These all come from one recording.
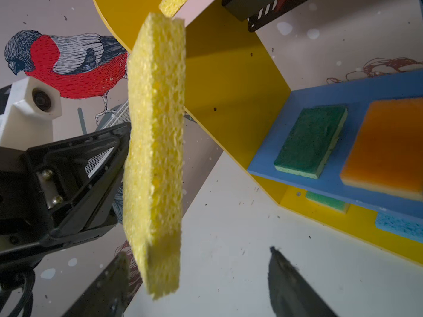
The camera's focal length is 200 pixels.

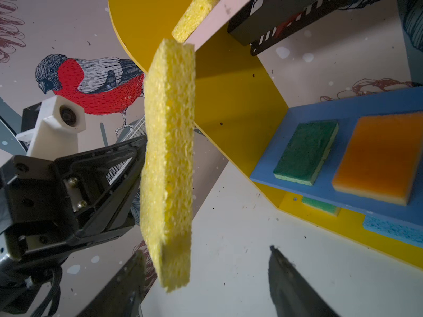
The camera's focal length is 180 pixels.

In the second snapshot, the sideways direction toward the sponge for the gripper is right.
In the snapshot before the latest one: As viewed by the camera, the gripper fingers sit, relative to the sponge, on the left.
